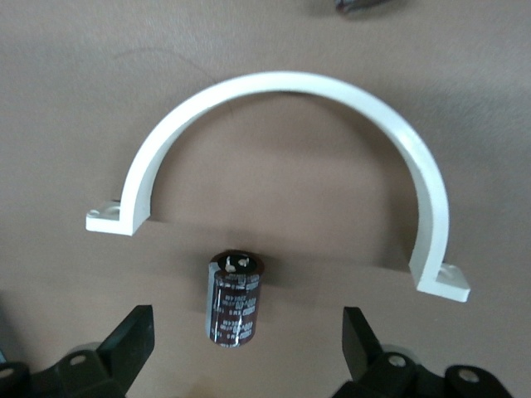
How far must I translate sideways so my jaws align with the clamp at pixel (x=282, y=83), in millimeters? A rough figure will do.
Centering the tool tip on the clamp at pixel (x=282, y=83) calls for a sideways translation of 16mm right.
sideways move needed to align with the capacitor at pixel (x=234, y=301), in millimeters? A rough figure will do.
The horizontal offset in the image from the tool tip to the capacitor at pixel (x=234, y=301) is 7mm left.
How far vertically does the clamp at pixel (x=282, y=83) sit from the gripper's forward line, in the gripper's own frame, in millimeters? A rough figure will do.
The up/down offset of the clamp at pixel (x=282, y=83) from the tool axis, in the gripper's frame, is 114mm up.
Going by the picture from the wrist, should the gripper shift up or shift down to point at the capacitor at pixel (x=234, y=301)?
To line up on the capacitor at pixel (x=234, y=301), the camera view shows the gripper should go up.
